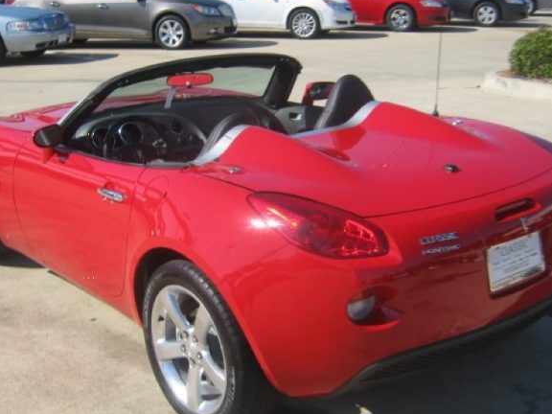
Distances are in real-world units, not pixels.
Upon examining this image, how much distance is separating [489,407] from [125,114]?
2.37 meters

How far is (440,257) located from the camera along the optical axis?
3.15 m

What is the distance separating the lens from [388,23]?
71.2 ft

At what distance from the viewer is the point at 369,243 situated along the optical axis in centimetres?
310

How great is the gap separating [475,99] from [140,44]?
9844 mm

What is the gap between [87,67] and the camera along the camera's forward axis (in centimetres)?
1511

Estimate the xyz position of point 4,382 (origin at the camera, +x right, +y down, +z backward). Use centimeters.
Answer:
(-127, 82, -405)

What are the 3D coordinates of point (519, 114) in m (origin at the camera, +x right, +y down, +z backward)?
(2.78, -1.05, -9.97)

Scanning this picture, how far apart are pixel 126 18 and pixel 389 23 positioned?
7030 millimetres

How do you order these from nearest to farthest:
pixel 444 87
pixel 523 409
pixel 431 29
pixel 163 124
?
pixel 523 409, pixel 163 124, pixel 444 87, pixel 431 29

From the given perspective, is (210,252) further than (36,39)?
No

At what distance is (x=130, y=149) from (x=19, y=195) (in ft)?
2.44

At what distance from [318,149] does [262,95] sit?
132cm

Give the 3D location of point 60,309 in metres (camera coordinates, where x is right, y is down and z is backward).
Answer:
(-1.21, 0.58, -4.90)

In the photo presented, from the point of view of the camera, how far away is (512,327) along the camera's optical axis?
3.43 meters

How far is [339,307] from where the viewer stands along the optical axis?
303cm

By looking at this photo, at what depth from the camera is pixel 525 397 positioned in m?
3.83

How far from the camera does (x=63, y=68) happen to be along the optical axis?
49.2 feet

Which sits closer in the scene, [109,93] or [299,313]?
[299,313]

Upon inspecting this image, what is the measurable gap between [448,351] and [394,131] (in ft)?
4.10

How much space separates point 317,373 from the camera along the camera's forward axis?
3123 millimetres

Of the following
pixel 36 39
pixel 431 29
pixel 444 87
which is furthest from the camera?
pixel 431 29
